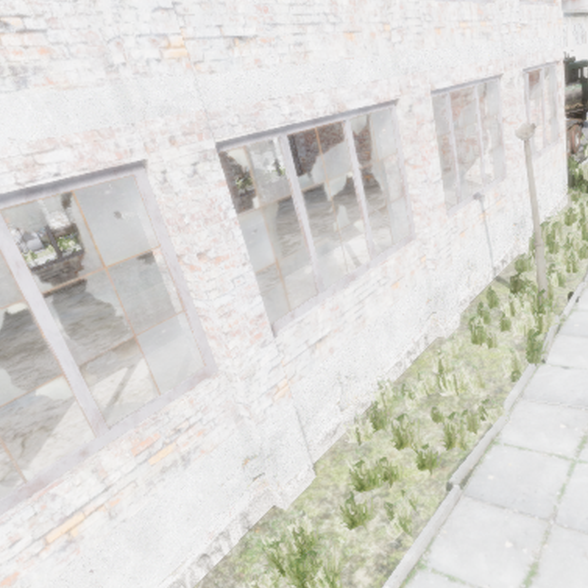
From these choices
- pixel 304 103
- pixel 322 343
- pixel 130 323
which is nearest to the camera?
pixel 304 103

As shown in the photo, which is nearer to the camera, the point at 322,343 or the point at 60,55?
the point at 60,55

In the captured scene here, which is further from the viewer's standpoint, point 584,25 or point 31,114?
point 584,25

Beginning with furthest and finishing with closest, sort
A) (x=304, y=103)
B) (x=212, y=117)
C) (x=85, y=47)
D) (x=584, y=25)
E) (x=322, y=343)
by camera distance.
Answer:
(x=584, y=25) > (x=322, y=343) > (x=304, y=103) > (x=212, y=117) > (x=85, y=47)

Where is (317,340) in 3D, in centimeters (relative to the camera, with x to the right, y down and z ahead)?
(34, 63, 648)

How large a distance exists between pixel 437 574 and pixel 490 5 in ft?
33.9

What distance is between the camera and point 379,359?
7.56 meters

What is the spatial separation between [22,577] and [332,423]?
3.82 m

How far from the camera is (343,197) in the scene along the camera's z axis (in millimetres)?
18229

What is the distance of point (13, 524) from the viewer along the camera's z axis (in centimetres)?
401

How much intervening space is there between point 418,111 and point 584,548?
6283 millimetres

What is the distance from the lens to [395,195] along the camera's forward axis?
8394 mm

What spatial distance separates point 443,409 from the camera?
6.83 m

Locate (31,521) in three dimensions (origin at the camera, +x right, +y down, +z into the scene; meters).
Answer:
(-2.01, 1.80, 4.10)

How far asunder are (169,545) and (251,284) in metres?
2.72

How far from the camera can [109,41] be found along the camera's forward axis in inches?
174

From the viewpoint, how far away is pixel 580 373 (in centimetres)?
663

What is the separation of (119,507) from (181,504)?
2.19 ft

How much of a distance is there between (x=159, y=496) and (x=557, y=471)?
4.25 m

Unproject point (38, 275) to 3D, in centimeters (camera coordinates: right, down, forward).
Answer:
(-653, -39, 1417)

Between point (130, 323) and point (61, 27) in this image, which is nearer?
point (61, 27)

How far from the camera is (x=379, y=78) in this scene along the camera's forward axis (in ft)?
23.8

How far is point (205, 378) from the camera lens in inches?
212
